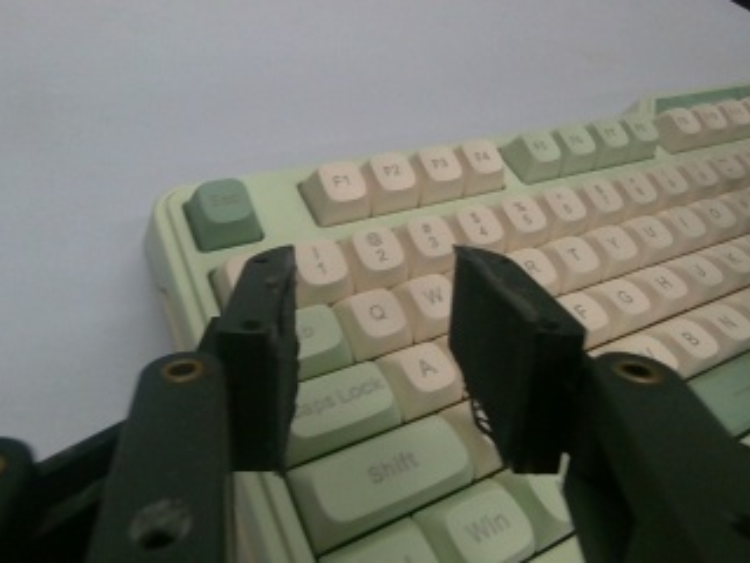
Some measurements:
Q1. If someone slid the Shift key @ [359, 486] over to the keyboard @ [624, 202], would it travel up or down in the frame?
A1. Up

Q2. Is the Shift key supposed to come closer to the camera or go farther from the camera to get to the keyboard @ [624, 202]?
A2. Farther

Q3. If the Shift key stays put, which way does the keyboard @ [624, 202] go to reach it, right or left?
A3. Left

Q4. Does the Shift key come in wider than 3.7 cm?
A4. No

